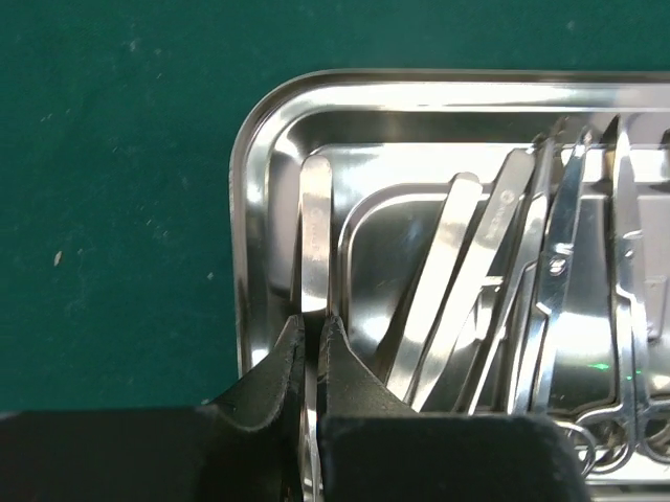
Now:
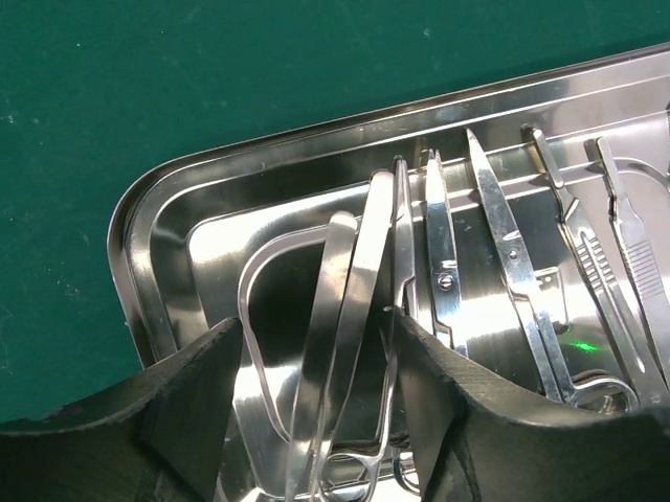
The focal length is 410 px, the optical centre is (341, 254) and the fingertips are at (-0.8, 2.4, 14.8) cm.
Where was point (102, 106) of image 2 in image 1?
[227, 46]
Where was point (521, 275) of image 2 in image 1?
[631, 278]
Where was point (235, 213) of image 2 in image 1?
[361, 145]
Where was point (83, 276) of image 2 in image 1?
[174, 220]
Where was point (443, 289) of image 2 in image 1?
[551, 273]
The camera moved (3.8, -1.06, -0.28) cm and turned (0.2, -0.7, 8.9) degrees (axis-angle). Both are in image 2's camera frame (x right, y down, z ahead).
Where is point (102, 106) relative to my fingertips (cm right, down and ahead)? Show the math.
Match in image 1: (227, 46)
Lens distortion: small
Without the rotation = (227, 46) rotated by (-0.2, 0.7, -8.9) degrees = (202, 68)
Shift in x = 202 − 102 = 100 px
Pixels from centre = 202 − 341 = -139 px
Depth = (focal length × move right − pixels from centre × move ahead) ÷ shift = (410 × 3.8 − (-139) × (-0.28)) ÷ 100 = (1558 − 38.92) ÷ 100 = 1519.08 ÷ 100 = 15.2 cm
Right of the camera ≈ -9.0 cm
Down from the camera ≈ -5.6 cm
From the fingertips = (right, down, depth) − fingertips = (-9.0, -5.6, 15.2) − (-0.8, 2.4, 14.8) = (-8.2, -8.0, 0.4) cm
Is that point where the fingertips would close? no
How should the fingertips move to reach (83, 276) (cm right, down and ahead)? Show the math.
Match in image 1: (174, 220)
Lens distortion: small
Without the rotation = (174, 220) rotated by (-0.2, 0.7, -8.9) degrees = (177, 247)
Shift in x = 177 − 83 = 94 px
Pixels from centre = 177 − 341 = -164 px
Depth = (focal length × move right − pixels from centre × move ahead) ÷ shift = (410 × 3.8 − (-164) × (-0.28)) ÷ 94 = (1558 − 45.92) ÷ 94 = 1512.08 ÷ 94 = 16.1 cm
Right of the camera ≈ -10.3 cm
Down from the camera ≈ 0.9 cm
From the fingertips = (right, down, depth) − fingertips = (-10.3, 0.9, 16.1) − (-0.8, 2.4, 14.8) = (-9.5, -1.5, 1.3) cm
Is that point where the fingertips would close? no
